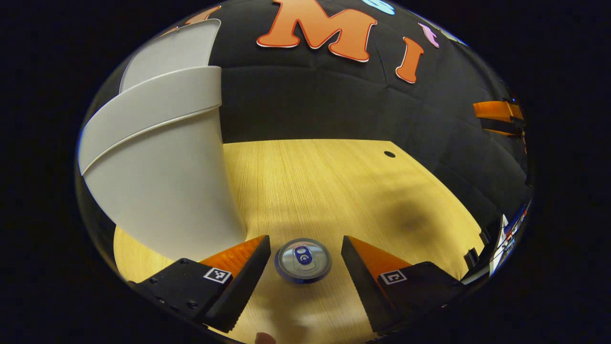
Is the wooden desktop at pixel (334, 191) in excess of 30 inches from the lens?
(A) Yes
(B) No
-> (B) No
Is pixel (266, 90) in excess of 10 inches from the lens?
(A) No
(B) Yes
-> (B) Yes
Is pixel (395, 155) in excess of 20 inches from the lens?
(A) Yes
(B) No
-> (A) Yes
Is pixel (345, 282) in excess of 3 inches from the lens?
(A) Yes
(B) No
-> (A) Yes
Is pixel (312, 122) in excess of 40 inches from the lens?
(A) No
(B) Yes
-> (A) No
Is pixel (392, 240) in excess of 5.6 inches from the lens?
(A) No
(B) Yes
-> (B) Yes
